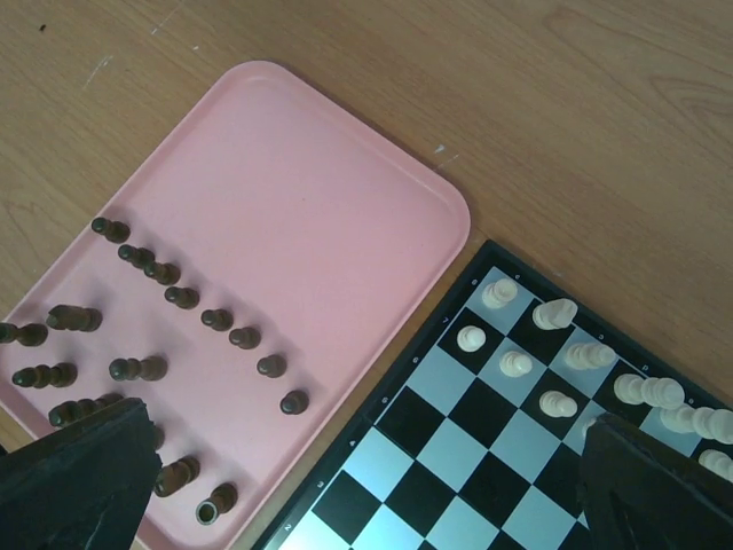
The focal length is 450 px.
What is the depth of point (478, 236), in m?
0.315
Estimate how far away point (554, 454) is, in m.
0.271
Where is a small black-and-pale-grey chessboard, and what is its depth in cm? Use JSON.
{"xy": [449, 461], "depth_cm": 27.4}
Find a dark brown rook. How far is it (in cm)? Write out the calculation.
Location: (64, 317)
Edge pixels: (48, 316), (101, 320)
Size in pixels = sqrt((101 - 48)^2 + (320 - 316)^2) = 53 px
True size ≈ 3.5 cm
Depth = focal length * true size / size in pixels = 450 * 3.5 / 53 = 29.7 cm
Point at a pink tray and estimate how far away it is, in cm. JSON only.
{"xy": [304, 226], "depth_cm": 32.2}
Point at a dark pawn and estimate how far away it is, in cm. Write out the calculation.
Location: (116, 232)
Edge pixels: (91, 224), (128, 236)
Size in pixels = sqrt((128 - 91)^2 + (236 - 224)^2) = 39 px
True size ≈ 2.6 cm
Depth = focal length * true size / size in pixels = 450 * 2.6 / 39 = 30.0 cm
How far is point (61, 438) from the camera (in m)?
0.073
